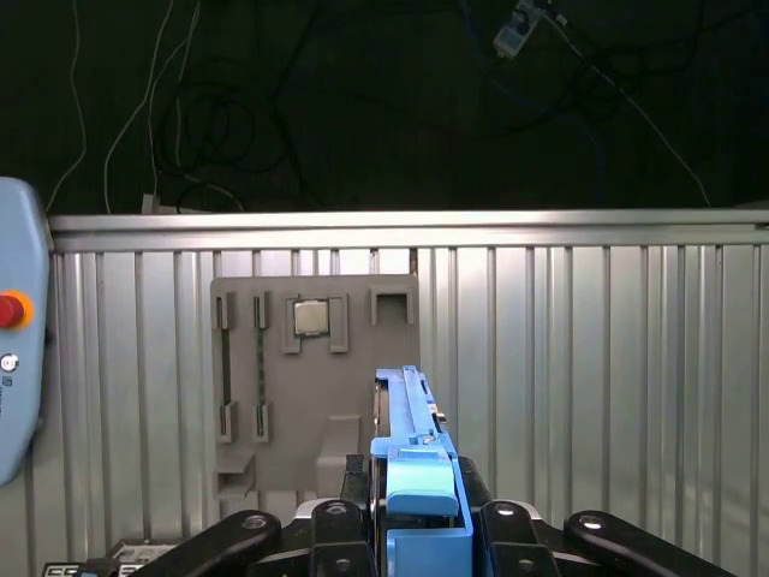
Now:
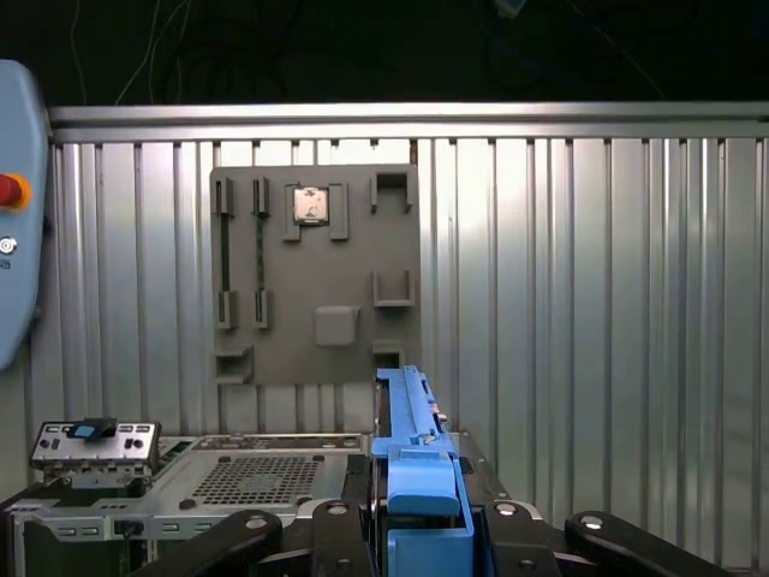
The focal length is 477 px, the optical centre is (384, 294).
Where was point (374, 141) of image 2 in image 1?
[374, 250]
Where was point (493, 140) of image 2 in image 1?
[492, 248]
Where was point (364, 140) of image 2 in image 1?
[364, 249]
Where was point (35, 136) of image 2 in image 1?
[37, 251]
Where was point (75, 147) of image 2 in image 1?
[76, 256]
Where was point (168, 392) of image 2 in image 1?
[171, 499]
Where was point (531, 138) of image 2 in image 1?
[531, 246]
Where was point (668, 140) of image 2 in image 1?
[666, 247]
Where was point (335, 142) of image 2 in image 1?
[335, 251]
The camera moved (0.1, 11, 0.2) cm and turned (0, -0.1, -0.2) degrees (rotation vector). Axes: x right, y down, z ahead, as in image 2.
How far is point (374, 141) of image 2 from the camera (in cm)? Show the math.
Match in image 1: (374, 250)
Lens distortion: small
Without the rotation = (374, 250) rotated by (0, 0.1, 0.2) degrees = (375, 250)
Shift in y = 250 - 141 = 109 px
Pixels from centre = 250 - 294 = -44 px
Depth = (focal length * move down - pixels from centre * move ahead) / shift = (477 * 11 - (-44) * 0.2) / 109 = (5247 - (-8.8)) / 109 = 5255.8 / 109 = 48.2 cm
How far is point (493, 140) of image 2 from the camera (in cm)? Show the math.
Match in image 1: (492, 248)
Lens distortion: small
Without the rotation = (492, 248) rotated by (0, 0.1, 0.2) degrees = (493, 248)
Shift in y = 248 - 140 = 108 px
Pixels from centre = 248 - 294 = -46 px
Depth = (focal length * move down - pixels from centre * move ahead) / shift = (477 * 11 - (-46) * 0.2) / 108 = (5247 - (-9.2)) / 108 = 5256.2 / 108 = 48.7 cm
